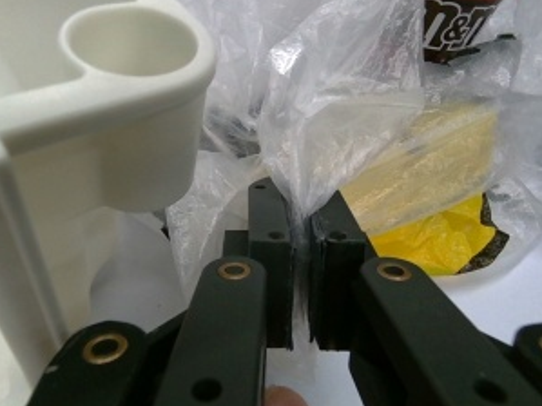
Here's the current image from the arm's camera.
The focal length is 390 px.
Taking depth into account, what's the distance between the point at (374, 365) and the red-lidded tub at (466, 19) (centimetres)? No need to be exact. -> Roughly 14 cm.
How far does the camera sit from the red-lidded tub at (466, 19) (centimetres)? No need to be exact. -> Roughly 16 cm.
How far is the point at (321, 254) away from the point at (223, 280) (centimetres)? No need to be exact. -> Roughly 2 cm.
Answer this for the image: the point at (131, 240) closer to the camera than the point at (144, 345)? -> No.
Estimate how far the point at (144, 345) lies from the point at (131, 240) in the physical scene. Report lengths in centimetres. No need to be exact. -> Roughly 7 cm.
As seen in the photo, which lies farther from the camera: the point at (321, 254) or the point at (426, 367)? -> The point at (321, 254).
